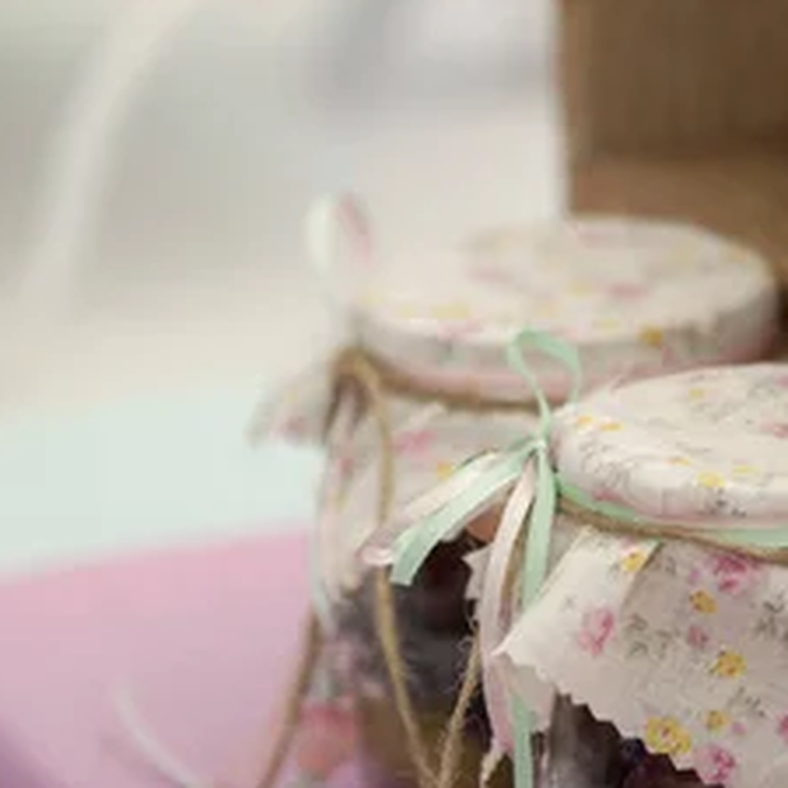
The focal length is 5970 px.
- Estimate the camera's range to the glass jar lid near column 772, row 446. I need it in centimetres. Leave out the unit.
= 95.2
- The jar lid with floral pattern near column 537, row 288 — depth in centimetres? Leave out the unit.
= 104.7
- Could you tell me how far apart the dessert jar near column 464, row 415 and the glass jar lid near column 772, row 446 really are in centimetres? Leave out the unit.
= 7.9
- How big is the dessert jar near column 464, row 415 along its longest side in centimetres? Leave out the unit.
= 10.4
